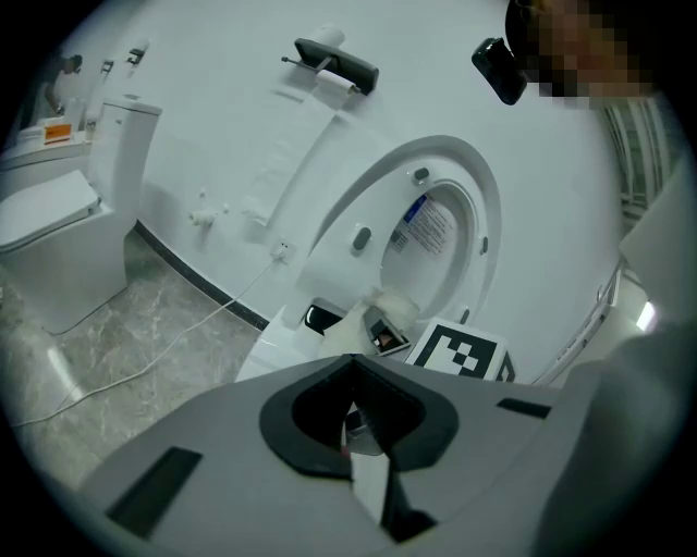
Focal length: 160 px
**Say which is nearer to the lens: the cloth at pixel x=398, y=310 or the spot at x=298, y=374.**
the spot at x=298, y=374

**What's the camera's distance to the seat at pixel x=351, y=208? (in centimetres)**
24.4cm

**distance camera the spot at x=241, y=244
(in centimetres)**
55.6cm

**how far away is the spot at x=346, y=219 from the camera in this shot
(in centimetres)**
24.4cm

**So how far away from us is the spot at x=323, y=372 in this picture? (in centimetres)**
8.1cm

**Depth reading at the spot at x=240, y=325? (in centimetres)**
67.4cm

